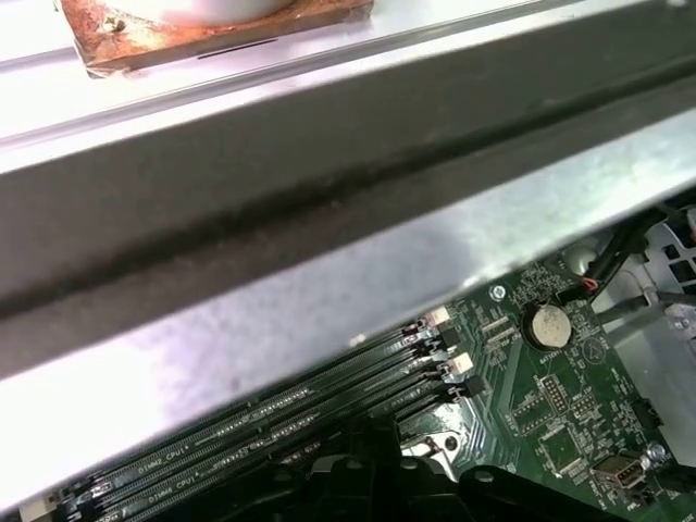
### Find the real distance, not the image one, between the spot at pixel (447, 427) and the spot at pixel (692, 400). In inches, please.
5.8

### Is the spot at pixel (692, 400) or is the case wall located at (327, 218) the farther one from the camera?
spot at pixel (692, 400)

### What's the camera's distance to the coin battery located at (546, 322), in inches?
7.7

### What distance is the spot at pixel (320, 413) from the camera at, in inches?
6.7

### I want to know how far the spot at pixel (516, 324) is from the camera. In inches, please.
7.8

